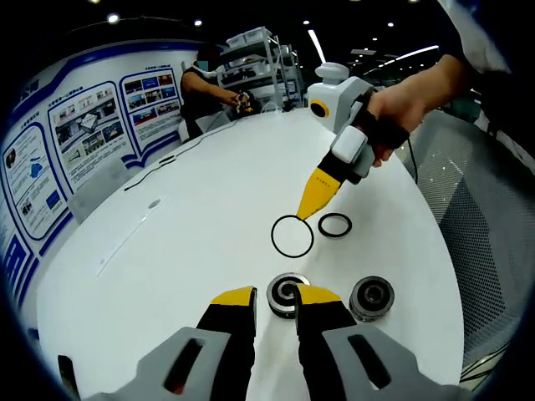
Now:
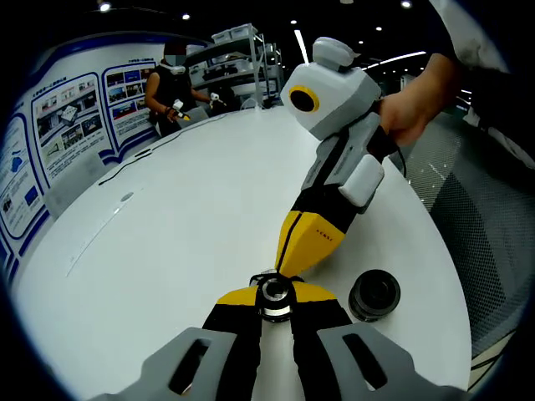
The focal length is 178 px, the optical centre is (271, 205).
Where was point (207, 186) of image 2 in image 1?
[231, 195]
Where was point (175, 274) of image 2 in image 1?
[203, 275]
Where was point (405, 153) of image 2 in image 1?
[418, 160]
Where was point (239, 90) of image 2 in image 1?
[258, 93]
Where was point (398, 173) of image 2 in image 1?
[410, 179]
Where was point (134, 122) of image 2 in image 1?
[155, 127]
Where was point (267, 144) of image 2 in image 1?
[286, 151]
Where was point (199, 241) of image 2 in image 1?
[224, 247]
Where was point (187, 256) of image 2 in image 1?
[213, 260]
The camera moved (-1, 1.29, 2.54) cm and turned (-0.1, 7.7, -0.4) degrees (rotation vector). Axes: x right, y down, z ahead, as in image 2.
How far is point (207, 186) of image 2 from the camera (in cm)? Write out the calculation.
Same point in image 1: (231, 195)
Lens distortion: small
With the camera's turn undone = (231, 195) rotated by (0.1, -7.7, 0.4) degrees = (205, 194)
Parallax in y = 194 - 186 = 8 px, too small to triangulate
Depth by eye ≈ 30.3 cm
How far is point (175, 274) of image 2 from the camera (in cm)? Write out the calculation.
Same point in image 1: (203, 275)
Lens distortion: too large to triangulate
Depth by eye ≈ 15.8 cm
